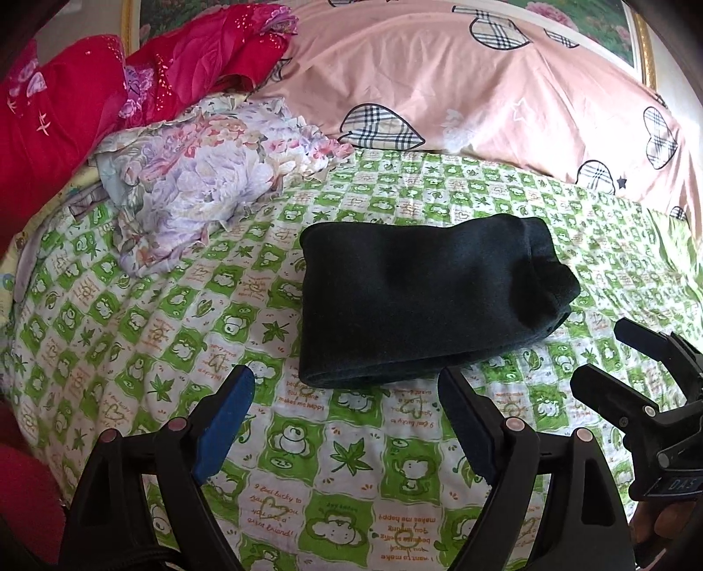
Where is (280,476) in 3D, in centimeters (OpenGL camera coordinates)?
(-4.1, -11.4, -14.0)

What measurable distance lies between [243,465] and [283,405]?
5.4 cm

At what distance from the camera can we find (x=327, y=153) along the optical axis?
1.651 feet

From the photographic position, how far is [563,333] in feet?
0.707

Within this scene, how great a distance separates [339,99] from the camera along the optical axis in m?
0.460

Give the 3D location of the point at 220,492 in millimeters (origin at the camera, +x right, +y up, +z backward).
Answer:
(-79, -125, -125)

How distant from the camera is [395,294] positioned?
18.6 cm

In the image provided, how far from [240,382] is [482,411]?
0.092m

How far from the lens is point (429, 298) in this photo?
0.182 m

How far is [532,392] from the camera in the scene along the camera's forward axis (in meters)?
0.175

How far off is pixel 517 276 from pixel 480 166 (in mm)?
365

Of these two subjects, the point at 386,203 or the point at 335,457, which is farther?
the point at 386,203

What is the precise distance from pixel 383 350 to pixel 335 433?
0.067 meters

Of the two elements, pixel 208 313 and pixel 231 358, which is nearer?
pixel 231 358

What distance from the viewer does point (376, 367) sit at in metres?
0.158

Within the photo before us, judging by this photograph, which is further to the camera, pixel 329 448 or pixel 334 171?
pixel 334 171

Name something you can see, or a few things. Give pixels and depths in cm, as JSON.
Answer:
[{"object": "dark pants", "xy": [426, 299], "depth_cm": 18.2}, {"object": "green-and-white patterned bedsheet", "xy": [343, 457], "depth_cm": 15.1}]

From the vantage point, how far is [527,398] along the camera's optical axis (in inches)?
6.76
